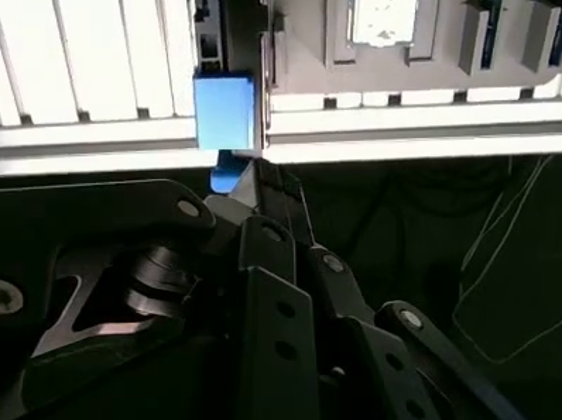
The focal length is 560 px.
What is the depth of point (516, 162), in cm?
125.6
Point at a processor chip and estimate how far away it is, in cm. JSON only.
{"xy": [384, 3], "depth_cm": 29.9}
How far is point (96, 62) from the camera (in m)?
0.347
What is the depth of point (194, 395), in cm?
7.9
